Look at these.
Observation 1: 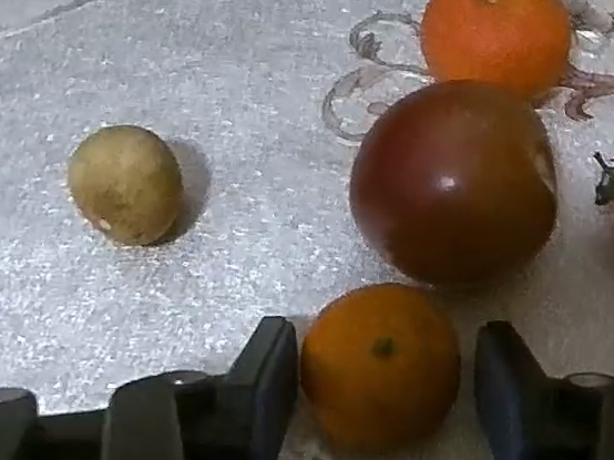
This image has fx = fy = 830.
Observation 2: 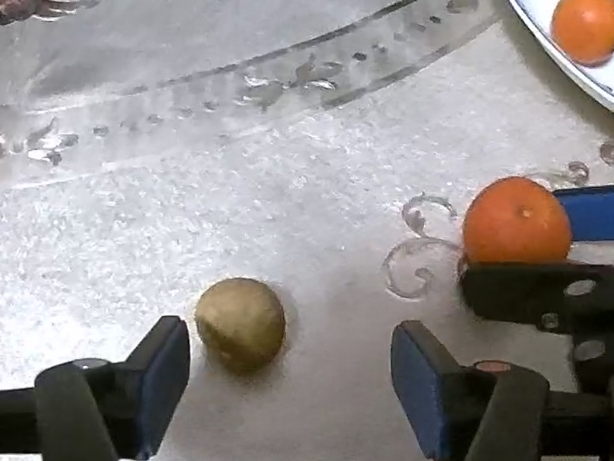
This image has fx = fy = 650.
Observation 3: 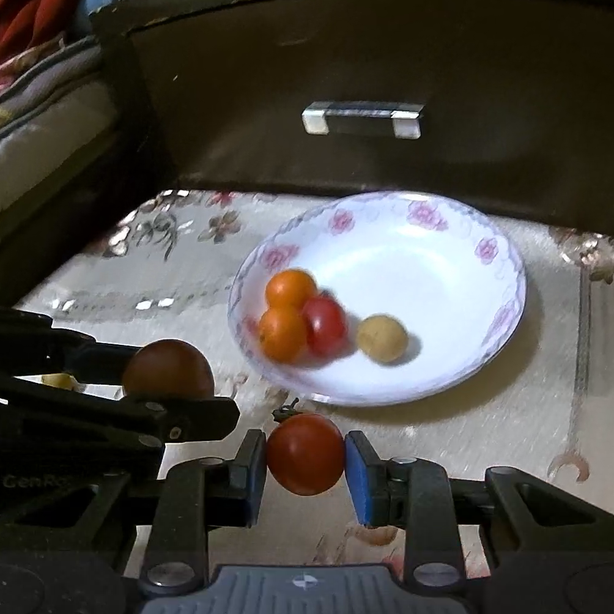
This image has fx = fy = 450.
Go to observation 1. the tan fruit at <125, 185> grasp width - 1.1 inches
